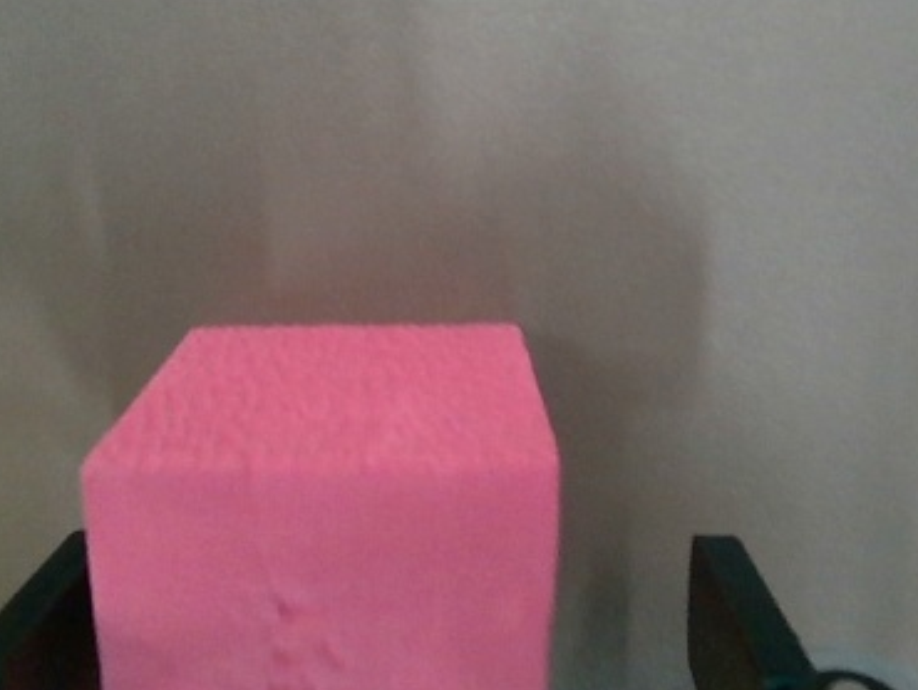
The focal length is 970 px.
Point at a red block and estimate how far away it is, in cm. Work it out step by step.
Location: (323, 502)
Opposite edges: (93, 568), (554, 568)
Apparent size = 554 − 93 = 461 px
True size ≈ 5.7 cm
Depth = focal length × true size ÷ apparent size = 970 × 5.7 ÷ 461 = 12.0 cm
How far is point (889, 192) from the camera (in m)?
0.17
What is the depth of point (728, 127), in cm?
17.2
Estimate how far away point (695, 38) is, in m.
0.17
